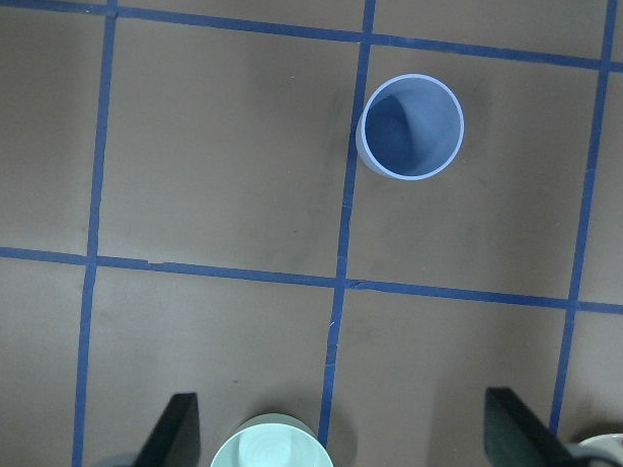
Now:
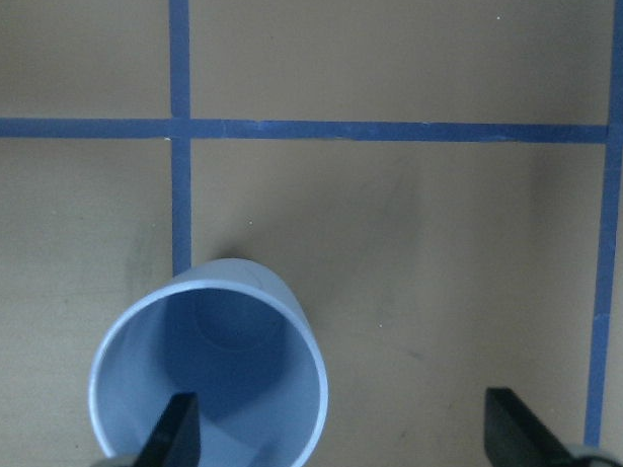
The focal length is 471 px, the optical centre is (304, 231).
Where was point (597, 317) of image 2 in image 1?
[589, 170]
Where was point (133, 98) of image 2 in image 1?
[342, 20]
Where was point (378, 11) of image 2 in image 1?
out of view
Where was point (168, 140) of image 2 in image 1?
[358, 43]
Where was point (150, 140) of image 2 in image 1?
[349, 43]
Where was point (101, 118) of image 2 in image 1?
[324, 29]
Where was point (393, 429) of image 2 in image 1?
[465, 225]
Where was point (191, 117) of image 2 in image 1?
[372, 32]
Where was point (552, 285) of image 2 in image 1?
[564, 148]
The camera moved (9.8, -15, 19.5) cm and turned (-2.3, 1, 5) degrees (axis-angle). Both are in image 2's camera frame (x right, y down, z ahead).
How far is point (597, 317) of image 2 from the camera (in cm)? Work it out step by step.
Same point in image 1: (589, 170)
Lens distortion: small
Without the rotation = (589, 170) rotated by (2.3, -1, -5) degrees = (573, 127)
Shift in y = 127 - 317 = -190 px
Pixels from centre = 127 - 231 = -104 px
Depth = (focal length × move down - pixels from centre × move ahead) / shift = (471 × (-15) - (-104) × 19.5) / (-190) = (-7065 - (-2028)) / (-190) = -5037 / (-190) = 26.5 cm
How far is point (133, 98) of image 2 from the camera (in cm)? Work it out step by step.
Same point in image 1: (342, 20)
Lens distortion: small
Without the rotation = (342, 20) rotated by (2.3, -1, -5) degrees = (315, -5)
Shift in x = 315 - 133 = 182 px
Pixels from centre = 315 - 304 = 11 px
Depth = (focal length × move right - pixels from centre × move ahead) / shift = (471 × 9.8 - 11 × 19.5) / 182 = (4615.8 - 214.5) / 182 = 4401.3 / 182 = 24.2 cm
